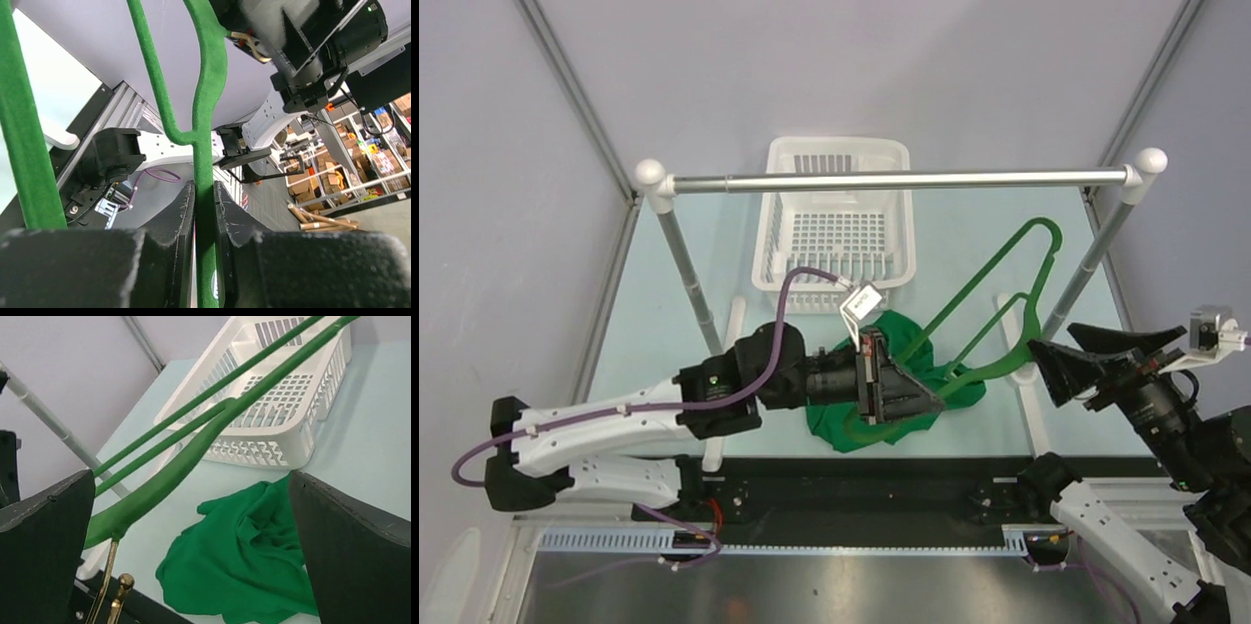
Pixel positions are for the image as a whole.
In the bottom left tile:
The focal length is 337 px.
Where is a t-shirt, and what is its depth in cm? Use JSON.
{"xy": [250, 560], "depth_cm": 45.9}
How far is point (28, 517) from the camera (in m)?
0.090
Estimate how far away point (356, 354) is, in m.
0.773
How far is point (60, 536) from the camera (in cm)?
11.0
